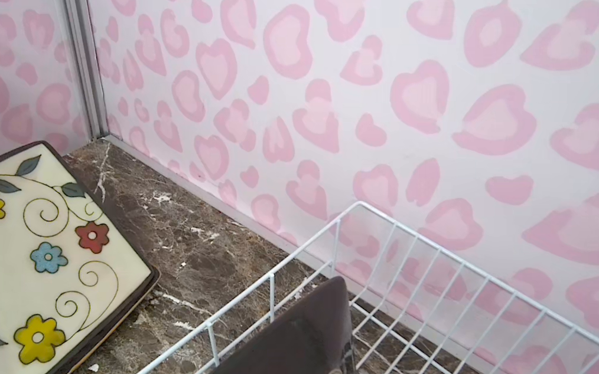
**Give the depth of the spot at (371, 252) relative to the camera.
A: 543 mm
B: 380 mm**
A: 543 mm

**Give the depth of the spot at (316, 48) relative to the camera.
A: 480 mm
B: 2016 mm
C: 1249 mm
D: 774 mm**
A: 480 mm

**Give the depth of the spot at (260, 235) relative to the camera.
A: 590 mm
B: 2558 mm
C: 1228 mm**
A: 590 mm

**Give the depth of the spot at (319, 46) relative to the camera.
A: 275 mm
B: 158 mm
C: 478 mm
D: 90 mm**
C: 478 mm

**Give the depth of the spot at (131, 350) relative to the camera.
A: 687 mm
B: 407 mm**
B: 407 mm

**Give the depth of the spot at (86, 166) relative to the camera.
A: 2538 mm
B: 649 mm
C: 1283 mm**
B: 649 mm

